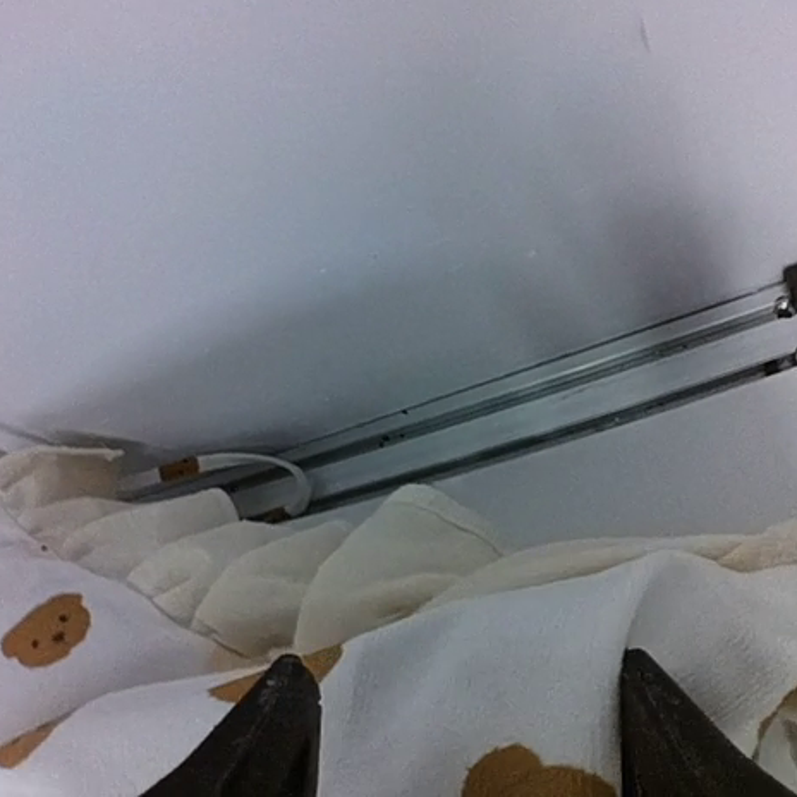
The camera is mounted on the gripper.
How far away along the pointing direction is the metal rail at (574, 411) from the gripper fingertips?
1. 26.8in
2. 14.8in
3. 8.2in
3
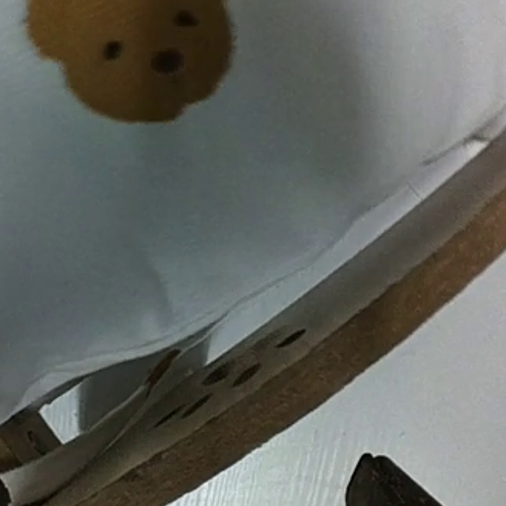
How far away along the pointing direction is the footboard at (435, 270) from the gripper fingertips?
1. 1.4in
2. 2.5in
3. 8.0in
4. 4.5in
1
